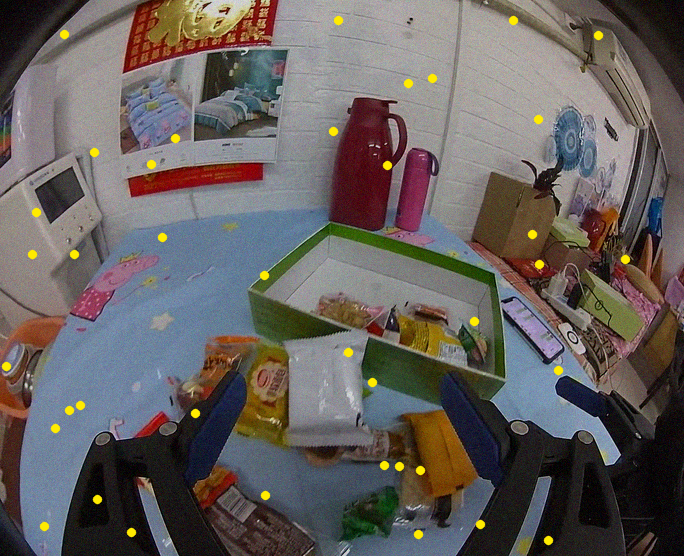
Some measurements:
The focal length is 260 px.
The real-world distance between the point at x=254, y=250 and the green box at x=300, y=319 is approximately 26.6 centimeters.
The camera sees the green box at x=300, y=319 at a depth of 25.8 centimeters.
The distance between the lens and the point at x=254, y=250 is 46.7 centimeters.
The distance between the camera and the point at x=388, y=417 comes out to 24.2 centimeters.
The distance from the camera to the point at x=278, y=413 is 20.3 centimeters.
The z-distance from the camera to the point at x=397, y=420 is 23.9 centimeters.
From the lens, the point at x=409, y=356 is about 22.7 centimeters away.
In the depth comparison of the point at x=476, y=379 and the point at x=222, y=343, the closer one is the point at x=476, y=379.
